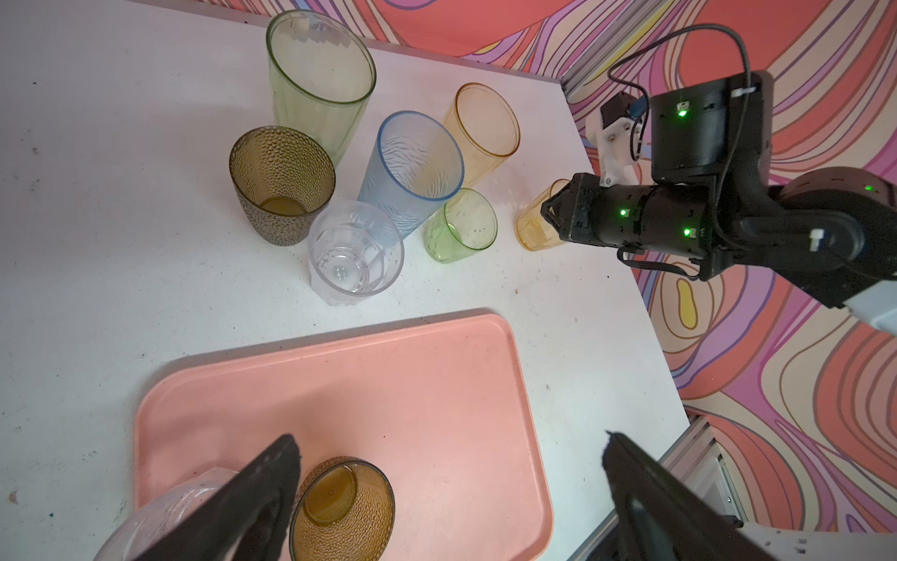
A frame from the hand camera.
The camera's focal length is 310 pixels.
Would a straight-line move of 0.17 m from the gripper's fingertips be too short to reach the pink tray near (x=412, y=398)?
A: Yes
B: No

A

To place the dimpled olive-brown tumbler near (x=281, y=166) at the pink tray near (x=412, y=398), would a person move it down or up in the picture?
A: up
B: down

B

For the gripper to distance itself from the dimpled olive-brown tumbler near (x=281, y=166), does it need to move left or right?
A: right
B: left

A

